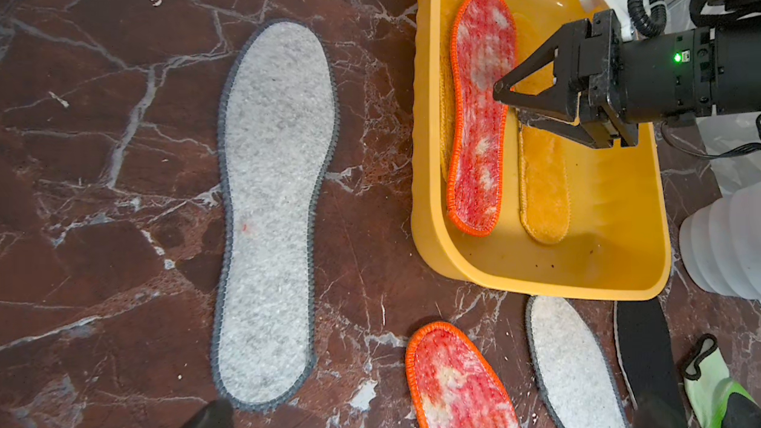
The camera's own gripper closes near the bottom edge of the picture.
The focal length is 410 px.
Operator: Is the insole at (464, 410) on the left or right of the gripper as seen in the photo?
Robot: Right.
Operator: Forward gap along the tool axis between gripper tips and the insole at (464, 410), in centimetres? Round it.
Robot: 14 cm.
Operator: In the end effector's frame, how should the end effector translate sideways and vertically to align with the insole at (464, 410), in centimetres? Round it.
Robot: 2 cm right, then 19 cm down.
